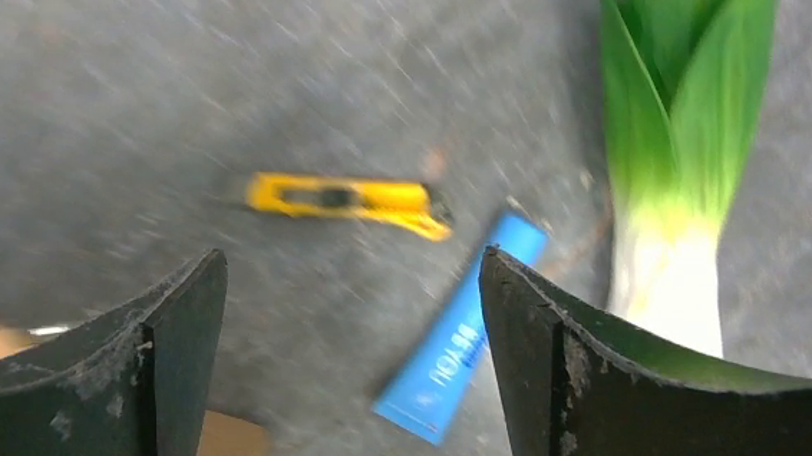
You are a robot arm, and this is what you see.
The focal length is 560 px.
**Question:** Would a gripper moving from the blue tube at pixel x=422, y=399 to the green bok choy at pixel x=686, y=43 need to go rightward in the frame?
a. no
b. yes
**Answer:** b. yes

**Question:** Is pulling the yellow utility knife at pixel x=409, y=205 to the left in the photo a way to move it away from the green bok choy at pixel x=686, y=43?
a. no
b. yes
**Answer:** b. yes

